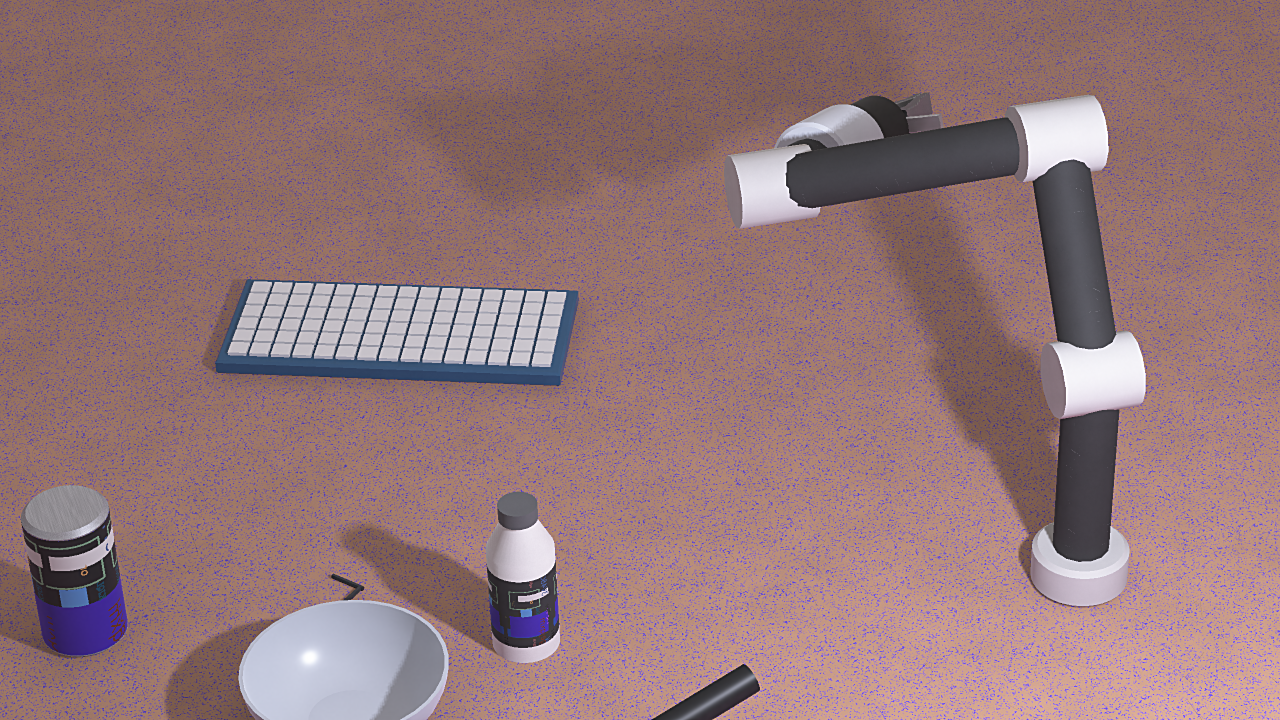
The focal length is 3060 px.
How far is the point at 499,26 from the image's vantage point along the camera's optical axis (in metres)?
3.151

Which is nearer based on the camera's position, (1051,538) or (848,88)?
(1051,538)

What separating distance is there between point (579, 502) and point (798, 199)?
0.332 meters

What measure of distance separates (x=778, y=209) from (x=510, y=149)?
0.657 m

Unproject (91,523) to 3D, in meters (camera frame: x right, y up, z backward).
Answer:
(-0.411, -0.122, -2.293)

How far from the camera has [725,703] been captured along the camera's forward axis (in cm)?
209.1

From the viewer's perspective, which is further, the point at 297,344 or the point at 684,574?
the point at 297,344

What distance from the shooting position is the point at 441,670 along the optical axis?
2270 millimetres

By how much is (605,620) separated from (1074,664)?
0.361m

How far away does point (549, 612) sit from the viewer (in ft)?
7.603

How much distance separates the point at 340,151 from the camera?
295.7cm

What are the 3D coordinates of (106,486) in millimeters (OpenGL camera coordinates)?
(-441, -105, -2531)

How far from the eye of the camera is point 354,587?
241.2 cm

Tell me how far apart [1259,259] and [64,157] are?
44.79 inches

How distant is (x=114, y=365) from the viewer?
267.3cm

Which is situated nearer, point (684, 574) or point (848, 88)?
point (684, 574)

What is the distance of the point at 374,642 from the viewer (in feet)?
7.614
